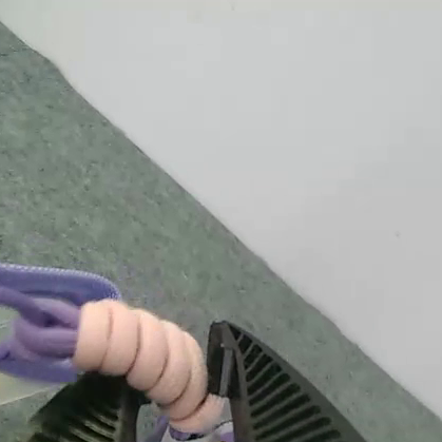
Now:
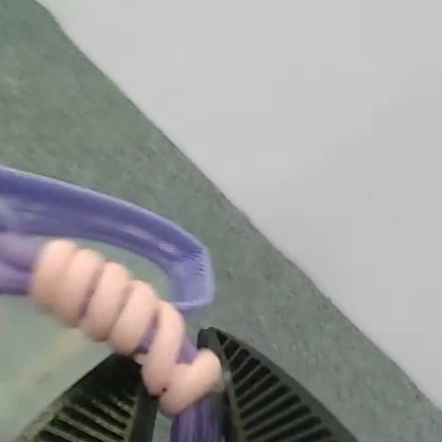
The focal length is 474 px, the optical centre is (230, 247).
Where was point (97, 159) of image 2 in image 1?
[106, 209]
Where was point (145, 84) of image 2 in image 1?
[152, 130]
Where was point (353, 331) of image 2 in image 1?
[385, 378]
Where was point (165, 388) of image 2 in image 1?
moved
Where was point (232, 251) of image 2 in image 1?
[251, 298]
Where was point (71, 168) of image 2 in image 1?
[79, 220]
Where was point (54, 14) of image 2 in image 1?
[57, 65]
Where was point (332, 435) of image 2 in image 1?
on the gripper
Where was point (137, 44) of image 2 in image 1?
[143, 91]
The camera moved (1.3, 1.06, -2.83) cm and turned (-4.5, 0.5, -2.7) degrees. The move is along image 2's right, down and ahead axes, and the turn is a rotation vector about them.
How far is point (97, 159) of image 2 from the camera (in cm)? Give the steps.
Same point in image 1: (106, 209)
Lens distortion: small
Corrected for the turn = (106, 209) rotated by (4.5, -0.5, 2.7) degrees = (103, 165)
Parallax in x = 103 - 97 = 6 px, too small to triangulate
Estimated depth ~ 46.7 cm
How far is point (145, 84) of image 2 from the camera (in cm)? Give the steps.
Same point in image 1: (152, 130)
Lens distortion: small
Corrected for the turn = (152, 130) rotated by (4.5, -0.5, 2.7) degrees = (153, 86)
Parallax in x = 153 - 145 = 8 px, too small to triangulate
Estimated depth ~ 54.1 cm
